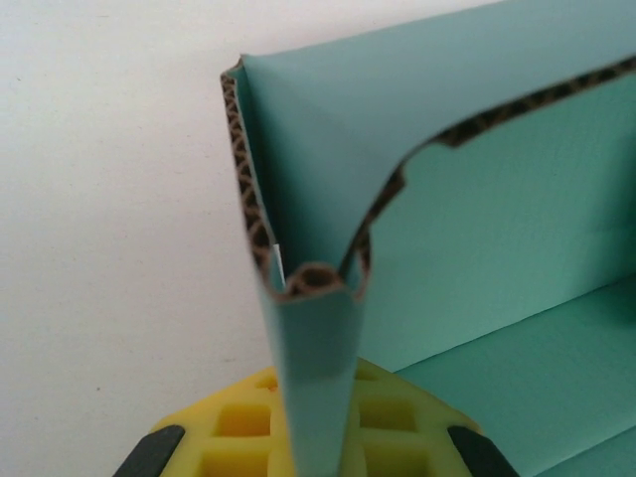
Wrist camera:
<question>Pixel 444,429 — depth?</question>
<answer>65 millimetres</answer>
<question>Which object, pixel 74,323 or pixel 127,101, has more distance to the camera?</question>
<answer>pixel 127,101</answer>
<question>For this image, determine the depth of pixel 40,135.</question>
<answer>138 millimetres</answer>
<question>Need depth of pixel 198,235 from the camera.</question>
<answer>133 millimetres</answer>
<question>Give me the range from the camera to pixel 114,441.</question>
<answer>114 millimetres</answer>
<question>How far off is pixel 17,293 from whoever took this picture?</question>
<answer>123 millimetres</answer>
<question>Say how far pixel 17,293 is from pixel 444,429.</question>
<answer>131 millimetres</answer>
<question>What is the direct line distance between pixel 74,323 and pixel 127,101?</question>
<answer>81 millimetres</answer>
